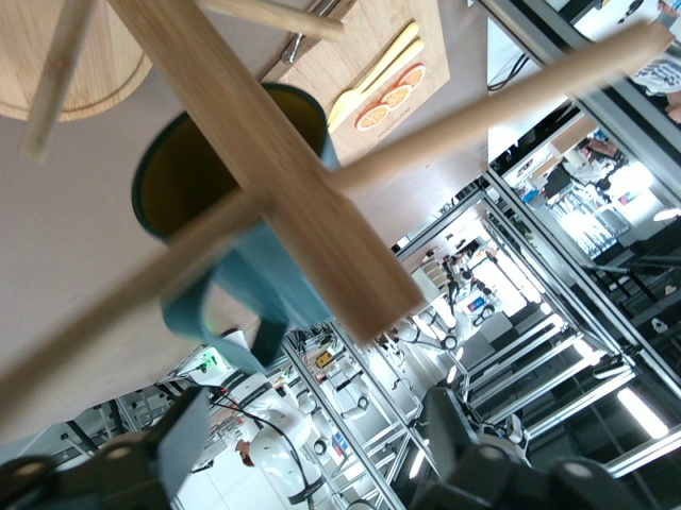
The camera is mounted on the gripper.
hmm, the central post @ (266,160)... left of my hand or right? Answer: left
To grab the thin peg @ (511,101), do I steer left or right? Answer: right
